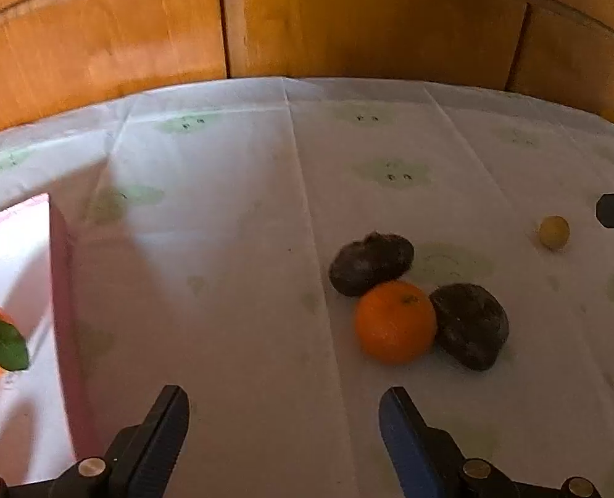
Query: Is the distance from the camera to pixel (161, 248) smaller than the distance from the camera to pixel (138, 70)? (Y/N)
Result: Y.
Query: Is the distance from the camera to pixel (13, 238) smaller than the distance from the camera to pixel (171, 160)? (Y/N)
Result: Y.
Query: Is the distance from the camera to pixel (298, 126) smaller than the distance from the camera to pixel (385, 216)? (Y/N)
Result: N.
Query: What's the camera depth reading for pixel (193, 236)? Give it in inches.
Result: 9.1
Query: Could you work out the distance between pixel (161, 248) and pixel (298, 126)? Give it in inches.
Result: 6.9
